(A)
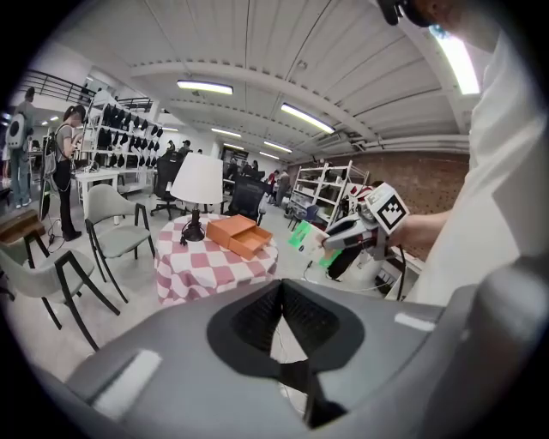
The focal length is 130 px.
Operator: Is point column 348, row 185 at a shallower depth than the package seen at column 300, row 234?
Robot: nope
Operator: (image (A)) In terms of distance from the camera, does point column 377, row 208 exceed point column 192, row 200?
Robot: nope
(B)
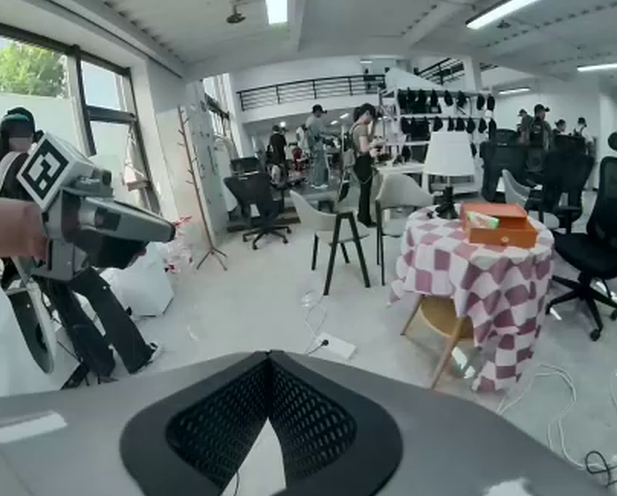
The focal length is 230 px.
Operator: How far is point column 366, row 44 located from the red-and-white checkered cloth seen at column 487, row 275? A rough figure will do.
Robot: around 427 cm
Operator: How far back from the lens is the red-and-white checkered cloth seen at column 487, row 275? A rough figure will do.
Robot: around 67 cm
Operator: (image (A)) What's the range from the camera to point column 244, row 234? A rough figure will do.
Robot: around 71 cm
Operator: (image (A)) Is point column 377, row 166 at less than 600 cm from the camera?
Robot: yep
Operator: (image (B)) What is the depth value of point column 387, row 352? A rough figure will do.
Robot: around 121 cm
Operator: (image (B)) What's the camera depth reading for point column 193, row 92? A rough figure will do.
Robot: around 349 cm
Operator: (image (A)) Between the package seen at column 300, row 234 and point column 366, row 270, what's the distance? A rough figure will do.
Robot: around 225 cm
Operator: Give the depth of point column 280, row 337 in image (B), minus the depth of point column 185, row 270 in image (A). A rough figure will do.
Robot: 104 cm
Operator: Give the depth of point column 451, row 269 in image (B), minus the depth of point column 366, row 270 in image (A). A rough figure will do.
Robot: -107 cm
